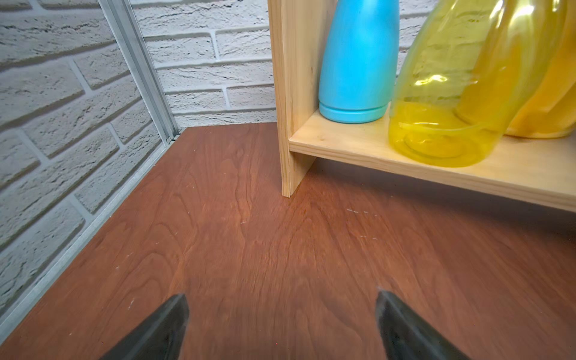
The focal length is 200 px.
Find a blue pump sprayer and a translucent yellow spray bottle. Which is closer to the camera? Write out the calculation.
Blue pump sprayer: at (361, 53), depth ~ 19.6 cm
Translucent yellow spray bottle: at (475, 68), depth ~ 12.9 cm
Compare the depths: 12.9 < 19.6
Answer: translucent yellow spray bottle
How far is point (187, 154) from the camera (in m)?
0.368
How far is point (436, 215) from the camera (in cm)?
22.7
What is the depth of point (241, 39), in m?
0.394
